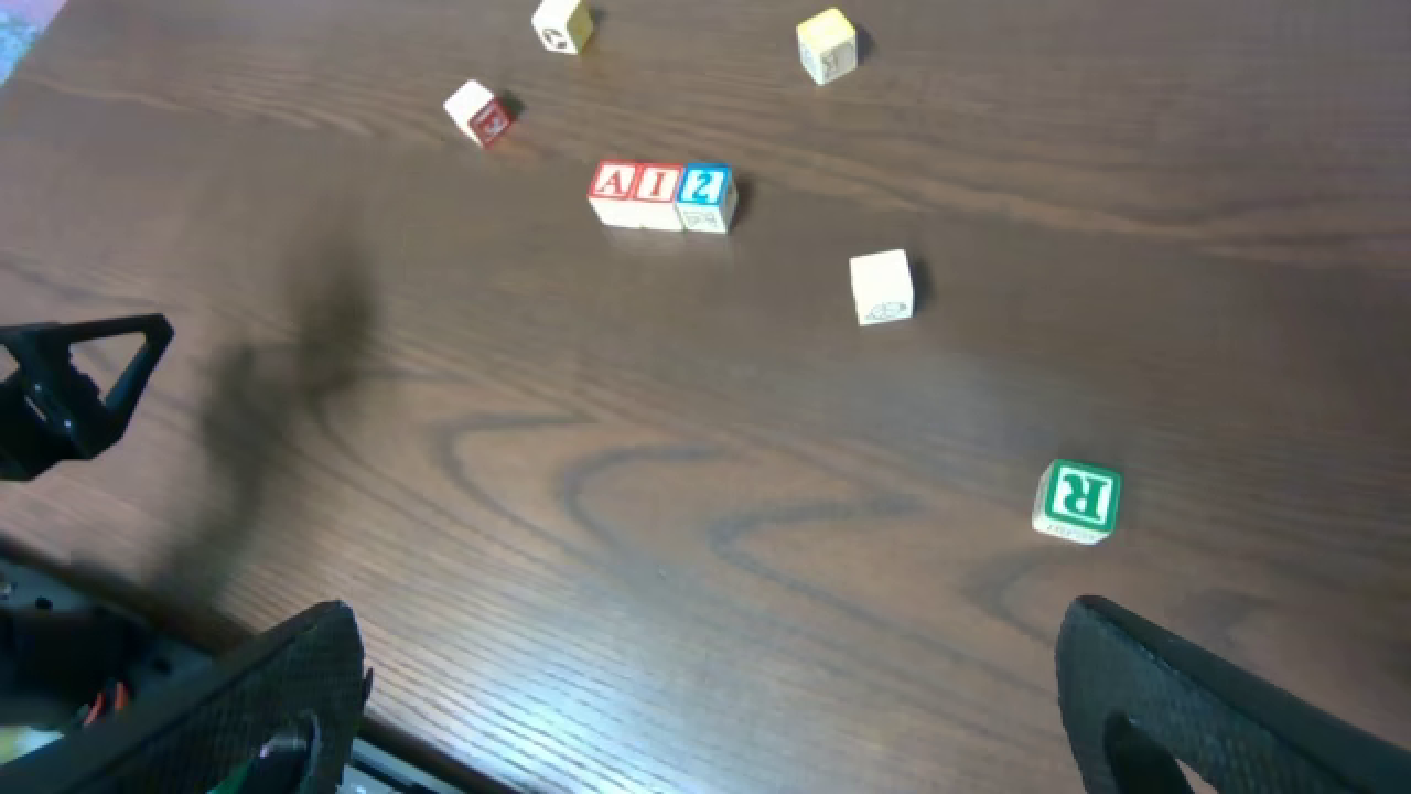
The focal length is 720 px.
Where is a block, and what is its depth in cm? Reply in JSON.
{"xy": [1081, 488], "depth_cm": 33.2}
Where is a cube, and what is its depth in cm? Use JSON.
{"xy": [885, 296], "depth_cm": 39.2}
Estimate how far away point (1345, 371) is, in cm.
35.0
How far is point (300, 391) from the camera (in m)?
0.50
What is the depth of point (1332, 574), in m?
0.32
